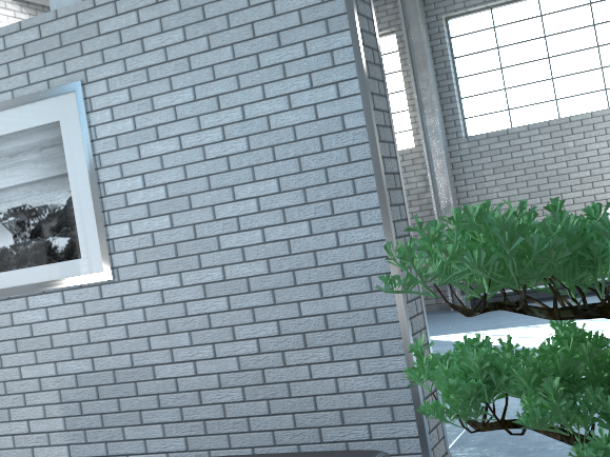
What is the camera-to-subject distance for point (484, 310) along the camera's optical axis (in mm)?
738

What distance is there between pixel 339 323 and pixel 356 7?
1401 millimetres

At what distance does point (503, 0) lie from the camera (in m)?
11.0

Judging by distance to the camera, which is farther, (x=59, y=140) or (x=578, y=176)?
(x=578, y=176)

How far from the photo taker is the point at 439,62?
446 inches

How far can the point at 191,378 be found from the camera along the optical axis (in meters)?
4.49

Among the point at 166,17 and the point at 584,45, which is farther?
the point at 584,45

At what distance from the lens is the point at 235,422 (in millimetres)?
4410

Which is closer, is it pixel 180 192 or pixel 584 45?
pixel 180 192

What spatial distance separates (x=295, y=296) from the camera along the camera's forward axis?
4259 millimetres

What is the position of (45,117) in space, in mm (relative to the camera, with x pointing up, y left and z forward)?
(568, 1326, 4710)

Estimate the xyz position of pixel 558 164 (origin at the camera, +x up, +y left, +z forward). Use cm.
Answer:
(73, -291, 1088)

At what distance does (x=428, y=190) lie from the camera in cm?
1148

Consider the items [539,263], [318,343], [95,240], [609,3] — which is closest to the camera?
[539,263]

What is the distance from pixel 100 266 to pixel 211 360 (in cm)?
75

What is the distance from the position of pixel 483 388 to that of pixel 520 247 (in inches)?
7.1

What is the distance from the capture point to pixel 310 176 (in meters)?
4.20

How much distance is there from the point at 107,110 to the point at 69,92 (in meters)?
0.24

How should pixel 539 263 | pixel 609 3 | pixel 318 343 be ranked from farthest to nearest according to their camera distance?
pixel 609 3
pixel 318 343
pixel 539 263

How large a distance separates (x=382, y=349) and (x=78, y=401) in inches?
65.7

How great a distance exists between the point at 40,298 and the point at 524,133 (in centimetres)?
749

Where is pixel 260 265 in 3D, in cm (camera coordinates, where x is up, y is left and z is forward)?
(-17, 21, 432)

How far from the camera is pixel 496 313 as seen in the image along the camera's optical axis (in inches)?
402
